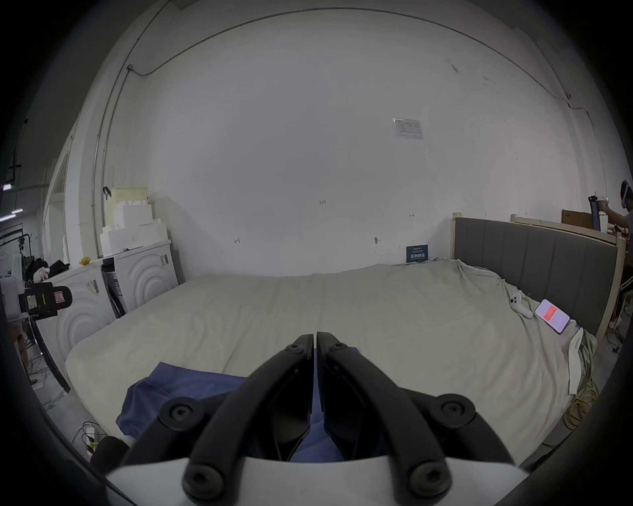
Along the camera's viewing axis, the surface at (329, 268) is 128.7 cm out.
The real-world distance between the surface at (283, 334) and the surface at (329, 268) is approximately 75.0 cm.
From the surface at (281, 295) to the surface at (419, 373) it is 70.5 cm.
The surface at (419, 373) appears at a camera distance of 35.0 cm.
The surface at (361, 361) sits 7.1 cm from the camera.
The vector from the surface at (407, 190) to the surface at (304, 273) has a length of 92.6 cm.
